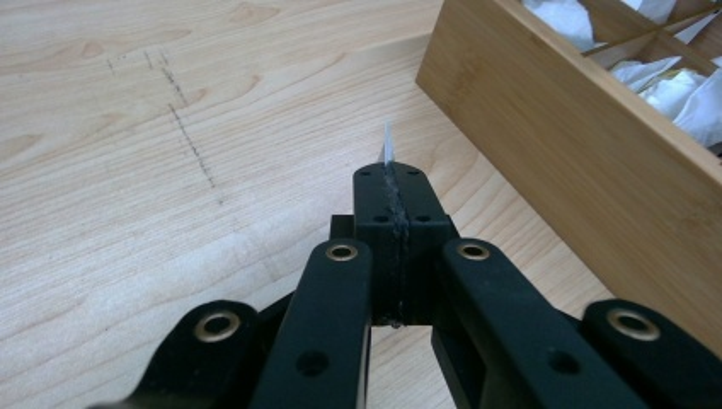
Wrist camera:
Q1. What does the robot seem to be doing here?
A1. It seems to be handling a thin, pale item held in its gripper, perhaps to put it into or after taking it from the wooden box.

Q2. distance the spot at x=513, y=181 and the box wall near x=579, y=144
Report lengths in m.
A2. 0.046

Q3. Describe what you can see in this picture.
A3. A black gripper with its jaws closed points out over a light wood-grain surface, with a thin whitish tip sticking out from between the jaws. At the upper right is a wooden box with dividers, holding white packets or papers. Some dark scuff marks run across the surface on the left.

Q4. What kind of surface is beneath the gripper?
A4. It is a light-coloured surface with a wood-grain pattern and a few dark marks.

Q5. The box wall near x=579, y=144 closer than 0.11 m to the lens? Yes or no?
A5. No

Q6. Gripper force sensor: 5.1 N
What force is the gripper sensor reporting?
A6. The gripper force sensor reports 5.1 N.

